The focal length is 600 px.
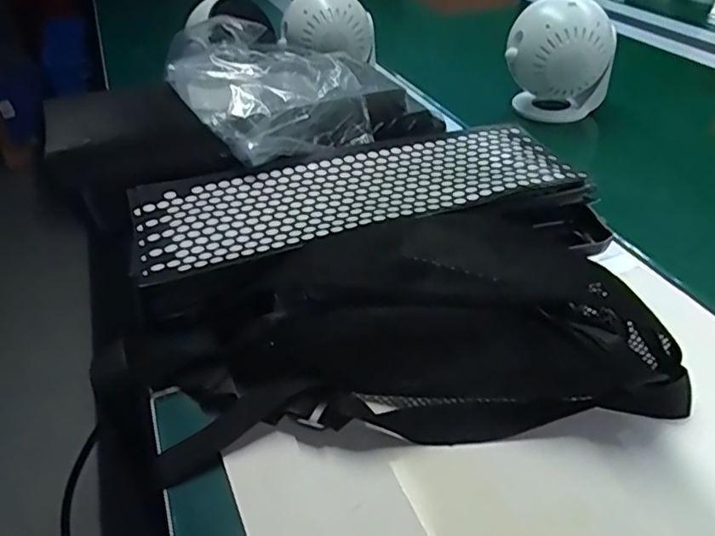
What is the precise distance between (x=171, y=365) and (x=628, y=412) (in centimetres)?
29.2

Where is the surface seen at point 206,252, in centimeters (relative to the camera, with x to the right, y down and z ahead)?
(-11.2, -1.2, 44.3)

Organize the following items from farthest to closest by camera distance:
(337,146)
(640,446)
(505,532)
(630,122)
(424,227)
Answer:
(630,122) > (337,146) > (424,227) > (640,446) > (505,532)

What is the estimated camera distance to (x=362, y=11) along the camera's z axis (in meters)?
0.741

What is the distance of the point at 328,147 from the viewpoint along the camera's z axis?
0.553 metres

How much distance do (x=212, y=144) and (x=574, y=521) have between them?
1.314 ft

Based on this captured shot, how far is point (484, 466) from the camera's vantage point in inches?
13.42

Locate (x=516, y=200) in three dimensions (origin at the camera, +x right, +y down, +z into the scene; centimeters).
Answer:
(12.8, -5.5, 48.4)

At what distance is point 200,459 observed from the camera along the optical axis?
0.350 metres

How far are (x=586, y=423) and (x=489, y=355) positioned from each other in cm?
7.0

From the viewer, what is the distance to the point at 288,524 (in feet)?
1.037

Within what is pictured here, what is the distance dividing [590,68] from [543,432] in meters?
0.475

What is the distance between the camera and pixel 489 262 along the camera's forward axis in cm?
39.4

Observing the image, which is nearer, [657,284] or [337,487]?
[337,487]

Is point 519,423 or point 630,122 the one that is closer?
point 519,423

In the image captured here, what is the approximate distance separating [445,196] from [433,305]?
14.4cm

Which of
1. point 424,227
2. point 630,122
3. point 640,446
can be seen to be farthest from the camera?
point 630,122

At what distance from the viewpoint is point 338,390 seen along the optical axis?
37.5cm

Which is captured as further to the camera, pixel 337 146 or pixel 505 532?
pixel 337 146

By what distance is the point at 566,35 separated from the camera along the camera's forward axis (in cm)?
64.5

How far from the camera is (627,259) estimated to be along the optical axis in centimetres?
48.8

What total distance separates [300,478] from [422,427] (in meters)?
0.076

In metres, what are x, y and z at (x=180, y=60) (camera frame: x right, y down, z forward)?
(-0.176, -0.205, 0.593)
